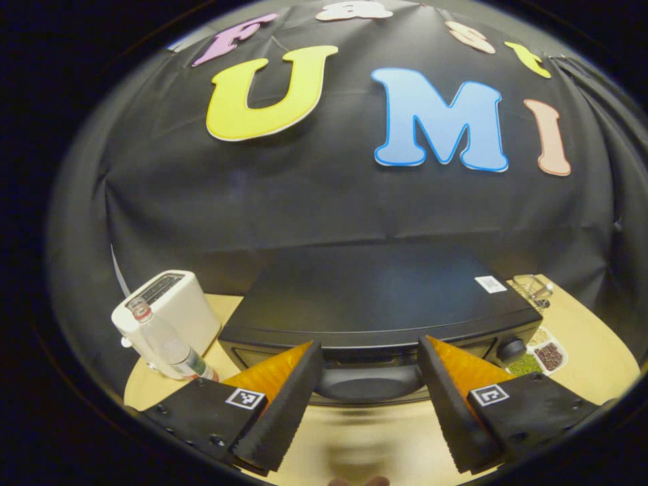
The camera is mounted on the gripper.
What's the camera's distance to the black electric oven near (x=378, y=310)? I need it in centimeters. Around 20.5 cm
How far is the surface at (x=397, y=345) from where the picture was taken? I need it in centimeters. Around 15.5 cm
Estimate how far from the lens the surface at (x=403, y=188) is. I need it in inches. Around 17.2 in
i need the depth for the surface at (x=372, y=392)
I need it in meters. Around 0.129 m
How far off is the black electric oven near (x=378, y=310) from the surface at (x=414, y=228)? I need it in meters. Around 0.332 m
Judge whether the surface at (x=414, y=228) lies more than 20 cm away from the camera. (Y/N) Y
